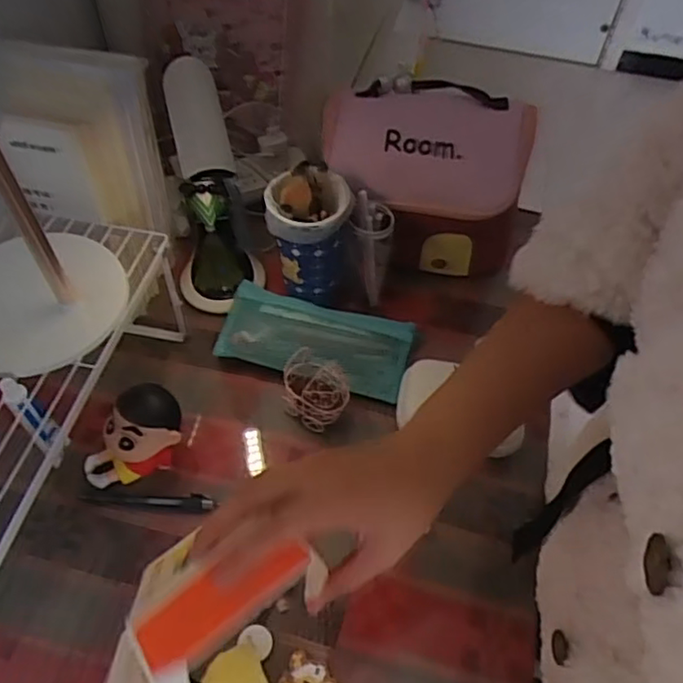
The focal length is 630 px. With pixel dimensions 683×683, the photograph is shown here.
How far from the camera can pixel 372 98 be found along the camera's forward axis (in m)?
0.673

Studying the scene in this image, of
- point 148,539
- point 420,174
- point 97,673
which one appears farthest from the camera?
point 420,174

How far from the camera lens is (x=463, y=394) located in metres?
0.404

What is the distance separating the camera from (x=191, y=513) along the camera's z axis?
593mm

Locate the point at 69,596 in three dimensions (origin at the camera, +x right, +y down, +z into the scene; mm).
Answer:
(-238, 223, 550)

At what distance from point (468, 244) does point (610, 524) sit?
0.413m

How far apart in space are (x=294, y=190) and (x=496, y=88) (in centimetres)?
181.8

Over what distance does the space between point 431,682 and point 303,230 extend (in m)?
0.420

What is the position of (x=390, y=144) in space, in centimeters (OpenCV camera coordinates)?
(5.3, -21.1, 67.3)

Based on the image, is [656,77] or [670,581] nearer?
[670,581]

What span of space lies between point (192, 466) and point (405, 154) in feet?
1.289

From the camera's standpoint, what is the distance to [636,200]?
0.343 metres

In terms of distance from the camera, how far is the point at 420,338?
0.726m

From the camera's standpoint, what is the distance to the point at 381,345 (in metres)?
0.698

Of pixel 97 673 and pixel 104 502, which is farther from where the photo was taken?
pixel 104 502

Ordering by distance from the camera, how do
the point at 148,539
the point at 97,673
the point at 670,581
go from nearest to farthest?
the point at 670,581 < the point at 97,673 < the point at 148,539

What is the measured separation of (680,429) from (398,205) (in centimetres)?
51.0

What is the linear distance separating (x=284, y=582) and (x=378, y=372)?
359mm

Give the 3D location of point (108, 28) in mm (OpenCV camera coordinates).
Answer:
(-281, -379, 757)

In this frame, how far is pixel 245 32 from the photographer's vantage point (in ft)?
2.392

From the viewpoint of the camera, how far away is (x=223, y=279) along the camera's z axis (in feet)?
2.346

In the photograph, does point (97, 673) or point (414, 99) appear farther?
point (414, 99)

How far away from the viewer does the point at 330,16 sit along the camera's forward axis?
1345 mm
